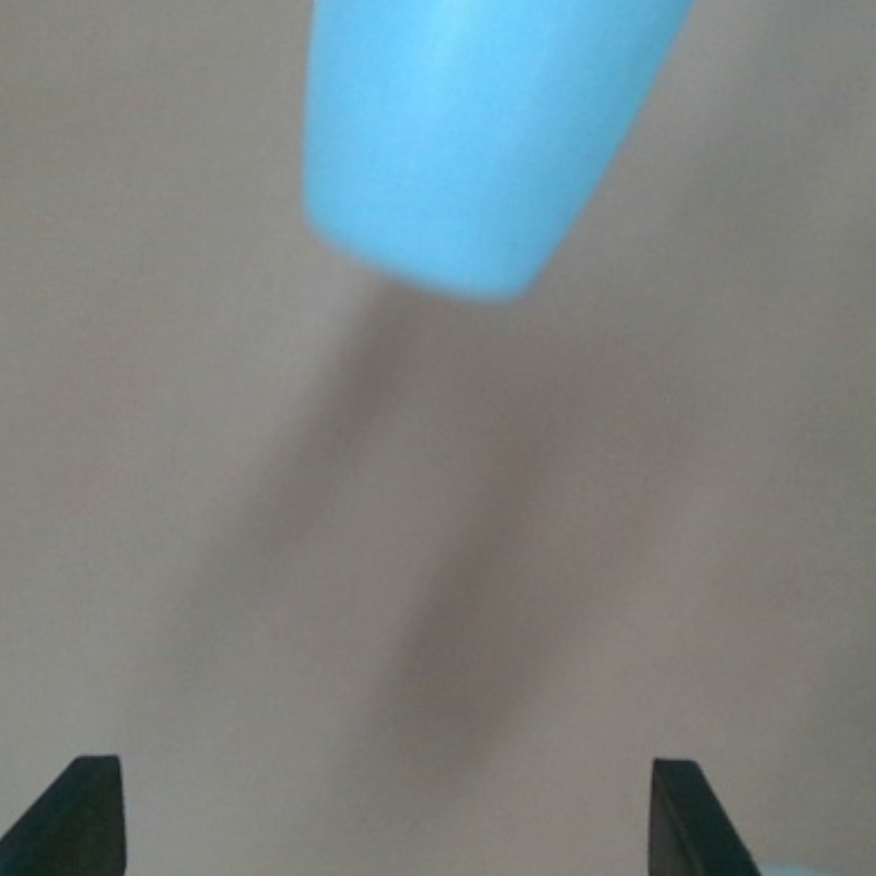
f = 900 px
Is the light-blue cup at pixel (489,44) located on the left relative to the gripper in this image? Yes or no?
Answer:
no
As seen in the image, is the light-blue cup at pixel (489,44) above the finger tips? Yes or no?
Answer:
yes
